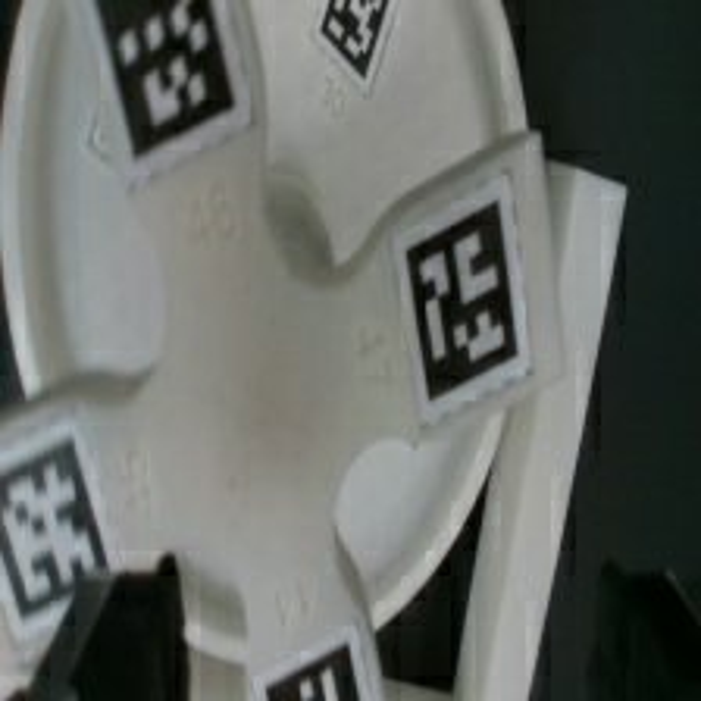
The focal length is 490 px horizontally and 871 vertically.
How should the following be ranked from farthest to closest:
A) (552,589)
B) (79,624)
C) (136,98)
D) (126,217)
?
1. (552,589)
2. (126,217)
3. (136,98)
4. (79,624)

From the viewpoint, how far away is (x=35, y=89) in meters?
0.179

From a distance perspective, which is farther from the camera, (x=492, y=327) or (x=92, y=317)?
(x=92, y=317)

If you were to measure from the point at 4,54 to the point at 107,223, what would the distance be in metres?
0.051

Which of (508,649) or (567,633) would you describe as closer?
(508,649)

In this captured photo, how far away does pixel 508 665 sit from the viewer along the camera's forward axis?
21.7 cm

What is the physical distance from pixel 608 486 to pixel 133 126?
9.02 inches

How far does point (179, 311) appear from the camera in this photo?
98 mm

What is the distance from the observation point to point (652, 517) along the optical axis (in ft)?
0.804

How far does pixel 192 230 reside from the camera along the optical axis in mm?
96

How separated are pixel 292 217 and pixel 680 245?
17.5 centimetres

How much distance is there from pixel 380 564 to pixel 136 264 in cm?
12.9

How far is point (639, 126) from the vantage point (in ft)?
0.703

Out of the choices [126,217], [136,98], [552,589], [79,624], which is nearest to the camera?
[79,624]

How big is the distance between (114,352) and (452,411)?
15.4cm

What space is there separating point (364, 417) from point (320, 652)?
0.033 meters

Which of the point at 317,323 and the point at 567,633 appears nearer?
the point at 317,323

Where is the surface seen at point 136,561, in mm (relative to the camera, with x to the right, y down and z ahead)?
(-47, 26, 106)

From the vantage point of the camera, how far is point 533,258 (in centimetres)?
10.3

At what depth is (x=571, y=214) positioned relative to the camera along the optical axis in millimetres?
189

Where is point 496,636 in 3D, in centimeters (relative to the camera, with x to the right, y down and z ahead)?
(6.1, 7.1, 21.5)

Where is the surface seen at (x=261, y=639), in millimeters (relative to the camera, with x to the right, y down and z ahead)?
(-21, 37, 111)

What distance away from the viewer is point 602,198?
18.8 centimetres
